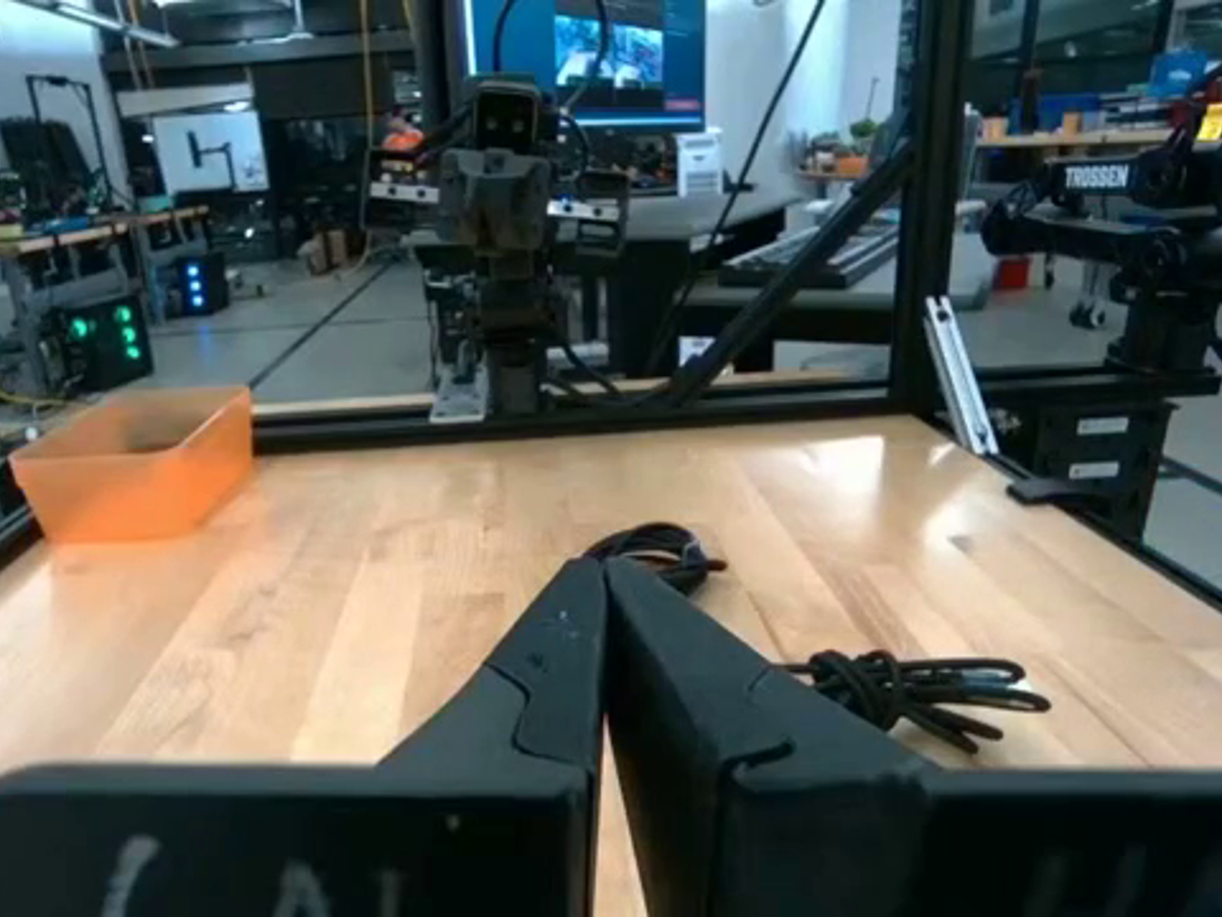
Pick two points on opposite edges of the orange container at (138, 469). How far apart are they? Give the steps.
Actual size ≈ 18.1 cm
Edges: (14, 471), (250, 459)
Apparent size = √((250 − 14)² + (471 − 459)²) = 236 px
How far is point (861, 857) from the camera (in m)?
0.04
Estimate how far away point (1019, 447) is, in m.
0.77
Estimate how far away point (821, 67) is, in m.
4.98
